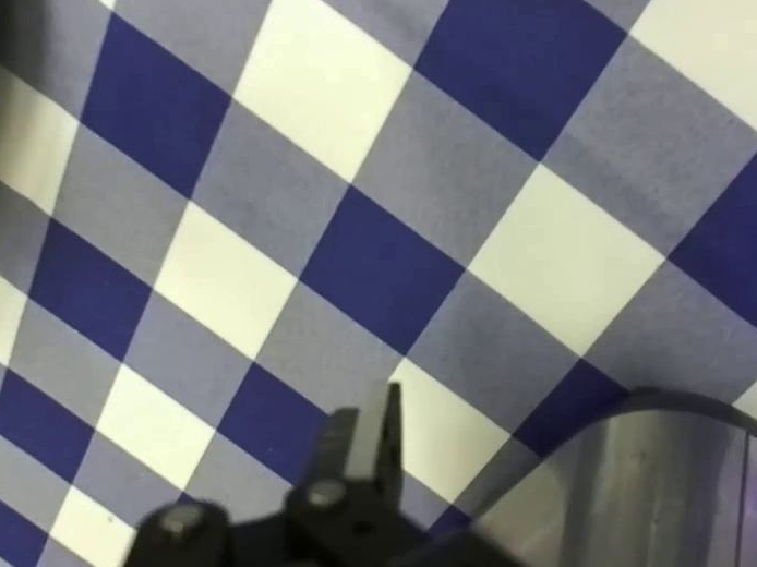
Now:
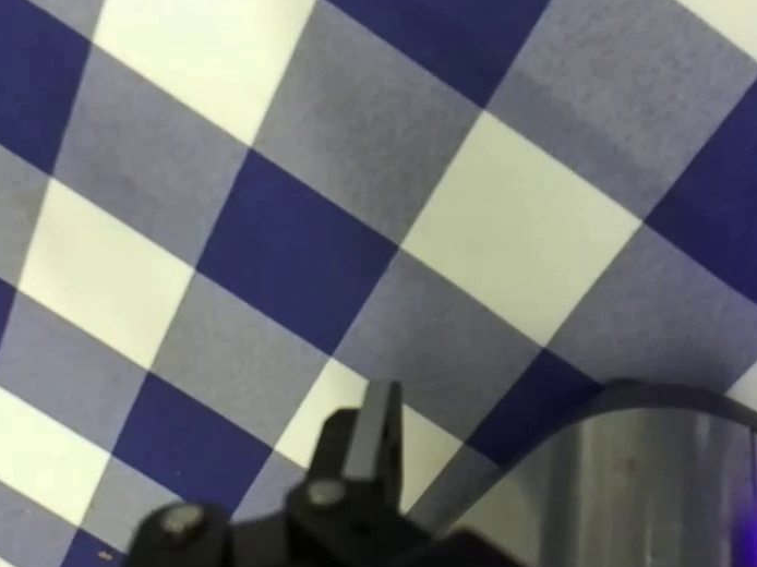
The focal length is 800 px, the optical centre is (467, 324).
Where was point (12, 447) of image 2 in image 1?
[135, 420]
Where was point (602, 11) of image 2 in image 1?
[637, 90]
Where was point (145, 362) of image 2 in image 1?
[251, 354]
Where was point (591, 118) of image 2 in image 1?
[626, 173]
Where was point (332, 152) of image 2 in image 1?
[416, 190]
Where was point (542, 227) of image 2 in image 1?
[583, 258]
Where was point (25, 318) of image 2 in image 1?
[157, 313]
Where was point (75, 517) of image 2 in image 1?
[181, 483]
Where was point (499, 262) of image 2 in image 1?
[547, 285]
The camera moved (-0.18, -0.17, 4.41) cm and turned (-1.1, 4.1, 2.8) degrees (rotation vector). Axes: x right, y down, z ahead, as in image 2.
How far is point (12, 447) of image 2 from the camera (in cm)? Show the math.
Same point in image 1: (135, 420)
Lens distortion: small
Corrected for the turn = (135, 420) rotated by (1.1, -4.1, -2.8) degrees = (72, 425)
Shift in x = 72 - 12 = 60 px
Pixels from centre = 72 - 467 = -395 px
Depth = (focal length * move right - pixels from centre * move ahead) / shift = (800 * (-0.18) - (-395) * 4.41) / 60 = (-144 - (-1741.95)) / 60 = 1597.95 / 60 = 26.6 cm
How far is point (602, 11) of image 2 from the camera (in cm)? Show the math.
Same point in image 1: (637, 90)
Lens distortion: small
Corrected for the turn = (637, 90) rotated by (1.1, -4.1, -2.8) degrees = (567, 70)
Shift in y = 70 - 11 = 59 px
Pixels from centre = 70 - 324 = -254 px
Depth = (focal length * move down - pixels from centre * move ahead) / shift = (800 * (-0.17) - (-254) * 4.41) / 59 = (-136 - (-1120.14)) / 59 = 984.14 / 59 = 16.7 cm
